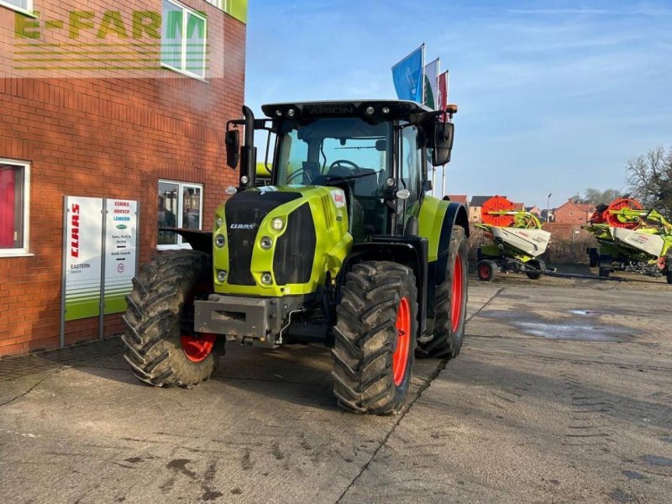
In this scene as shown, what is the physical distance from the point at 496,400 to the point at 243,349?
10.2 ft

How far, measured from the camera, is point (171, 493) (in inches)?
132

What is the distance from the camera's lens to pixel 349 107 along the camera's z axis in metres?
5.70

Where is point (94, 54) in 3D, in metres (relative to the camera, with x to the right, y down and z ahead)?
(-3.04, -2.49, 7.54)

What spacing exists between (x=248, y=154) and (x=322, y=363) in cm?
237

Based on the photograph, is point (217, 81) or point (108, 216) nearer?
point (108, 216)

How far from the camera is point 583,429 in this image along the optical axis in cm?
456

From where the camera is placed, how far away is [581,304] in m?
12.8

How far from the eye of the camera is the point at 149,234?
27.9 feet

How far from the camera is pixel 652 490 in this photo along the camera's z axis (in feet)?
11.5

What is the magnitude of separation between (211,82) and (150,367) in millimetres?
6057

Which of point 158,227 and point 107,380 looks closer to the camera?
point 107,380

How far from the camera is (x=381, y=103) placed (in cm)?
559

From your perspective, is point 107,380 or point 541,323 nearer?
point 107,380

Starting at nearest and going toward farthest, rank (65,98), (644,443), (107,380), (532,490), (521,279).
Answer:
(532,490) → (644,443) → (107,380) → (65,98) → (521,279)

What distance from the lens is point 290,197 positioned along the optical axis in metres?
4.88

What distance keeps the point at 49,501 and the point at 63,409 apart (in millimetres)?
1693

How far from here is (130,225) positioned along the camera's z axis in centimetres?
808

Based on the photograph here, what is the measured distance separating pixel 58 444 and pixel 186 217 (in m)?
5.53

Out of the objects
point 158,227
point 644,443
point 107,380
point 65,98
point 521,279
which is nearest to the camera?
point 644,443

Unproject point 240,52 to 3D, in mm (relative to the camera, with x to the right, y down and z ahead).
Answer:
(-1661, -3475, 10422)

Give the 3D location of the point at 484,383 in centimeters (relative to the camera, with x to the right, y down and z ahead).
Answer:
(145, 128, 584)

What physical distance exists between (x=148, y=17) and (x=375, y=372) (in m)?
6.56
